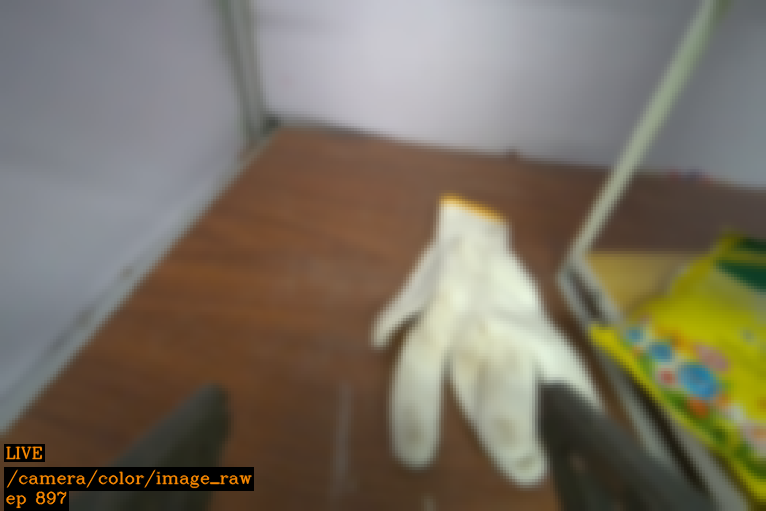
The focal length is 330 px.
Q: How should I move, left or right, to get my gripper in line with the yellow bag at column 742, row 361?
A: Right.
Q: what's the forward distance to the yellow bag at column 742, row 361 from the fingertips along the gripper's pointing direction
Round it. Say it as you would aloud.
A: Five centimetres.
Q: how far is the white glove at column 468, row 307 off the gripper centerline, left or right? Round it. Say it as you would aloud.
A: Right six centimetres.
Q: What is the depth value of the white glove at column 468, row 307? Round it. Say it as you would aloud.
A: Twenty-three centimetres.
